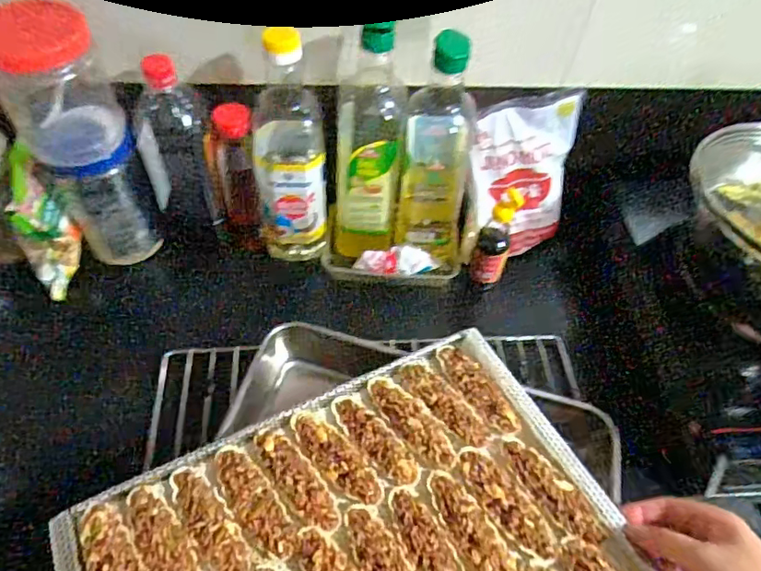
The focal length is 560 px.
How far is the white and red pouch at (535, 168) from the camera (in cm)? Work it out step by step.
Opposite edges: (546, 94), (512, 257)
True size ≈ 20.5 cm
Apparent size = √((546 - 512)² + (257 - 94)²) = 167 px
Depth = focal length × true size / apparent size = 560 × 20.5 / 167 = 68.7 cm
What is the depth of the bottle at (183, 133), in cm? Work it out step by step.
Opposite edges: (166, 54), (192, 235)
True size ≈ 20.4 cm
Apparent size = √((192 - 166)² + (235 - 54)²) = 183 px
Depth = focal length × true size / apparent size = 560 × 20.4 / 183 = 62.4 cm
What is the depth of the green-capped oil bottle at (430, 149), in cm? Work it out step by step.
Opposite edges: (464, 33), (439, 269)
True size ≈ 26.2 cm
Apparent size = √((464 - 439)² + (269 - 33)²) = 237 px
Depth = focal length × true size / apparent size = 560 × 26.2 / 237 = 61.9 cm
